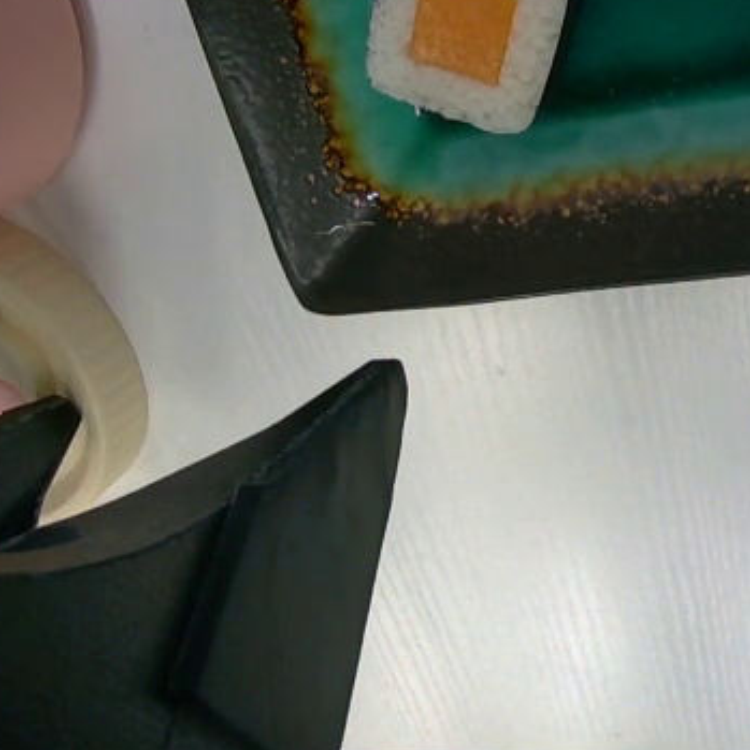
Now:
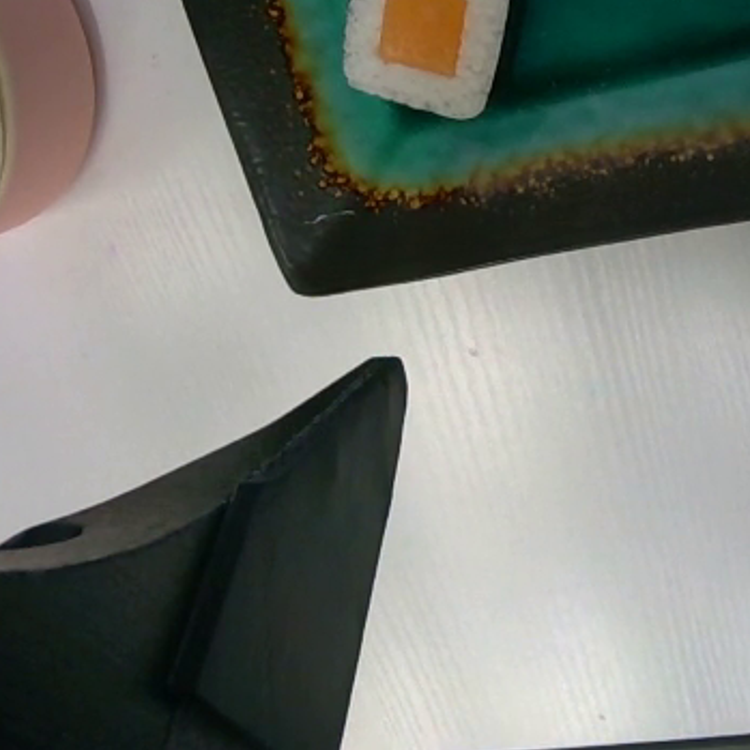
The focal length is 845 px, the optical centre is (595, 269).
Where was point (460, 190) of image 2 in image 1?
[497, 206]
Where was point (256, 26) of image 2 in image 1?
[264, 7]
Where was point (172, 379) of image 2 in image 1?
[171, 376]
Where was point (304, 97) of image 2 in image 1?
[319, 92]
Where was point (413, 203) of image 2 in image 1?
[441, 217]
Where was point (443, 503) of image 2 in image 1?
[461, 521]
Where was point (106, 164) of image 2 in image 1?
[95, 144]
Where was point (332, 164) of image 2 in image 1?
[350, 168]
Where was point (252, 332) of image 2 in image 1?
[258, 333]
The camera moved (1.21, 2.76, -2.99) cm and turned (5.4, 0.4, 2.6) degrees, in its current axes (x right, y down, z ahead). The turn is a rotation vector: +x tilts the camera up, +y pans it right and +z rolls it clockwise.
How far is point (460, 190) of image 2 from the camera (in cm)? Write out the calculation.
Match in image 1: (497, 206)
Lens distortion: small
With the camera's turn undone = (497, 206) rotated by (-5.4, -0.4, -2.6) degrees = (490, 290)
Parallax in y = 290 - 190 = 100 px
Pixels from centre = 290 - 269 = 21 px
Depth = (focal length · move down - pixels from centre · move ahead) / parallax = (845 · 2.76 - 21 · (-2.99)) / 100 = (2332.2 - (-62.79)) / 100 = 2394.99 / 100 = 23.9 cm
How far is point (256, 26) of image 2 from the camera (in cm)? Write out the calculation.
Match in image 1: (264, 7)
Lens distortion: small
With the camera's turn undone = (264, 7) rotated by (-5.4, -0.4, -2.6) degrees = (255, 106)
Parallax in y = 106 - 26 = 80 px
Pixels from centre = 106 - 269 = -163 px
Depth = (focal length · move down - pixels from centre · move ahead) / parallax = (845 · 2.76 - (-163) · (-2.99)) / 80 = (2332.2 - 487.37) / 80 = 1844.83 / 80 = 23.1 cm
